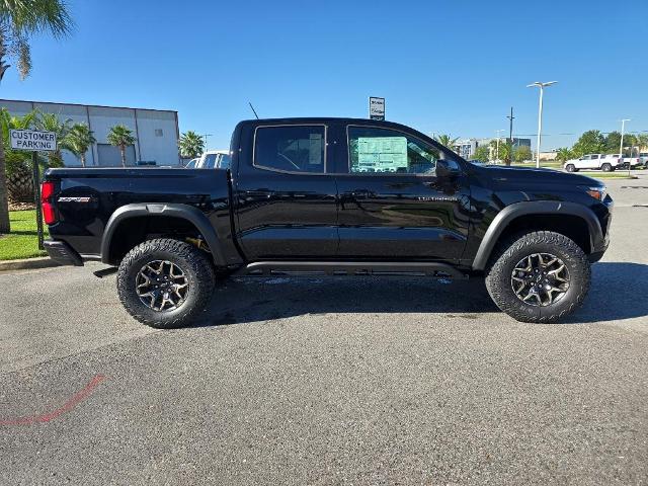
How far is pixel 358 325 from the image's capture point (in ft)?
13.5

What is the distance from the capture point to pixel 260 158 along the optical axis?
13.5 feet

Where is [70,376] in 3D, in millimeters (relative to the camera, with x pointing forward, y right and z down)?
(3227, -1923, 1010)

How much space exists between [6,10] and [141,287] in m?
8.75

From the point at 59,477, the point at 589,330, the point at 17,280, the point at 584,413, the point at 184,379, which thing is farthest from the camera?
the point at 17,280

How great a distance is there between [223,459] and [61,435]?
1026 millimetres

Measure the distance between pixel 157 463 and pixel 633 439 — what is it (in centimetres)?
259

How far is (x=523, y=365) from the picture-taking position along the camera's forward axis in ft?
10.7

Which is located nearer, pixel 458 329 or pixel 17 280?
pixel 458 329

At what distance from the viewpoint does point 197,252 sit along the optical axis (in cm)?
412

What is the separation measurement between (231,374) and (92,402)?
927 millimetres

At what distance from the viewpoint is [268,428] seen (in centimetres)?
253

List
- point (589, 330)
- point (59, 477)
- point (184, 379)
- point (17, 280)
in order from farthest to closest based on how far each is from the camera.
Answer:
point (17, 280) → point (589, 330) → point (184, 379) → point (59, 477)

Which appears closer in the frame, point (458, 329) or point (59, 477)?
point (59, 477)

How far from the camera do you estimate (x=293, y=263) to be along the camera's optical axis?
412cm

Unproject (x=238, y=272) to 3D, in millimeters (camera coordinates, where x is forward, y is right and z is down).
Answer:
(4238, -852, 297)

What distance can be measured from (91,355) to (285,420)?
1.98 m

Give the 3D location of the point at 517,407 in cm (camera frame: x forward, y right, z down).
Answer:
(269, 123, 104)

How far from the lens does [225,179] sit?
4.00 m

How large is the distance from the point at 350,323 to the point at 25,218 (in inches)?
443

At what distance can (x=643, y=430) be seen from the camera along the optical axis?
7.99ft

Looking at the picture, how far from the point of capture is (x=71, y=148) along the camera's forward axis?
2112 centimetres

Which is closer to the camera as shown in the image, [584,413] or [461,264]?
[584,413]
